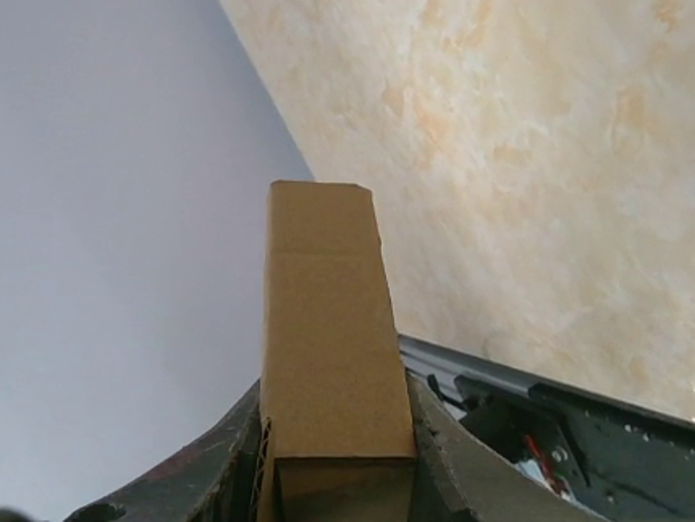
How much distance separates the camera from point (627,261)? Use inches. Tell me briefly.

Looks like 12.8 inches.

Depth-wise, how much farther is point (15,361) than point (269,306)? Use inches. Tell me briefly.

Looks like 24.6 inches.

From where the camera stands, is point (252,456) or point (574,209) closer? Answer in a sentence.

The nearer one is point (252,456).

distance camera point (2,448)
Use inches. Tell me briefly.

Somewhere near 29.6 inches.

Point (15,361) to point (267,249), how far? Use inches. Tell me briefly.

approx 28.7 inches

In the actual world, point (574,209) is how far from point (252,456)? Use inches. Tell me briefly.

Around 11.6 inches.

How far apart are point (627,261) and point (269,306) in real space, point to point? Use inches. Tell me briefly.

~10.0 inches

